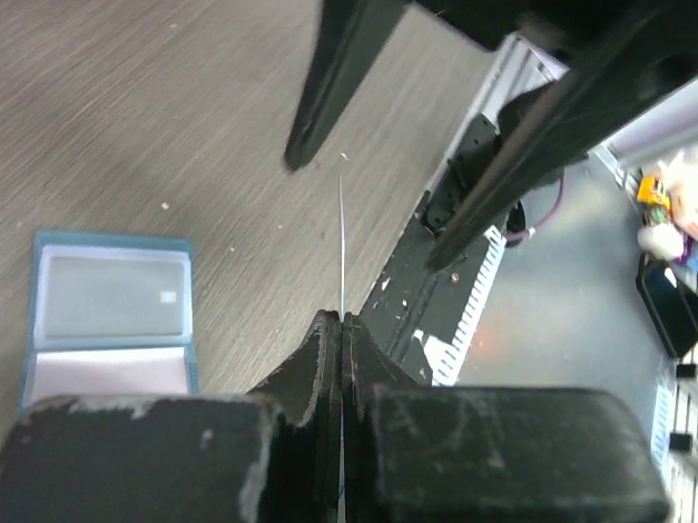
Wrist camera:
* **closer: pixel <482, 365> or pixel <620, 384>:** pixel <482, 365>
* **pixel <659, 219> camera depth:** 708 mm
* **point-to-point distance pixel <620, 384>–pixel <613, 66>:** 622 mm
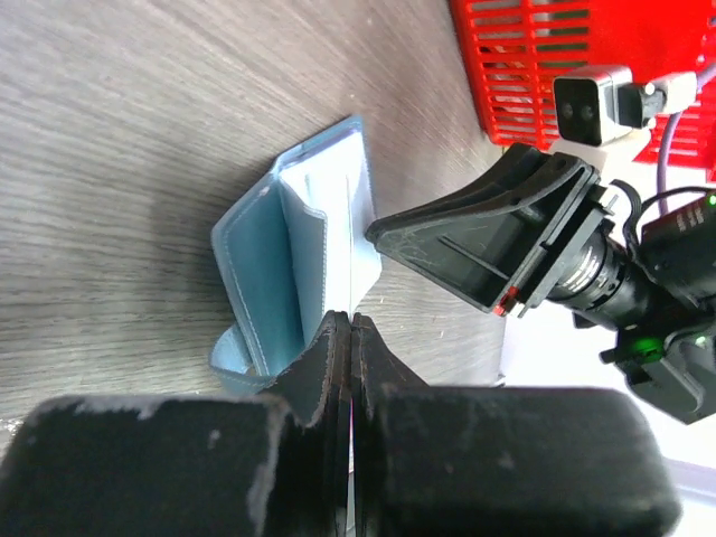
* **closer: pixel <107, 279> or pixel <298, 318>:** pixel <107, 279>
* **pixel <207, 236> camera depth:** 182 mm
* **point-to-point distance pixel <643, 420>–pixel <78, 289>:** 155 mm
